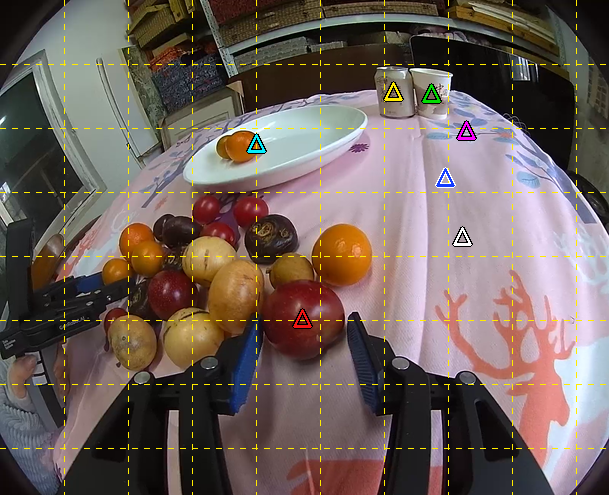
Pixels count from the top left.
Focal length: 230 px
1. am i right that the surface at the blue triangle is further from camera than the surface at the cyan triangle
no
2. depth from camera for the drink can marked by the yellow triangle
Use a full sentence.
The depth of the drink can marked by the yellow triangle is 28.5 centimetres.
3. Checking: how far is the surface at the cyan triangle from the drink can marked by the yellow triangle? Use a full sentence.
The vector from the surface at the cyan triangle to the drink can marked by the yellow triangle has a length of 23.5 centimetres.
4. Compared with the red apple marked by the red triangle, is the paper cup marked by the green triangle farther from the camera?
yes
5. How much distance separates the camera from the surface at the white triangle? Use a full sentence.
The range from the camera to the surface at the white triangle is 14.0 centimetres.
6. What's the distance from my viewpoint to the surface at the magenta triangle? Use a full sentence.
The camera sees the surface at the magenta triangle at a depth of 24.1 centimetres.
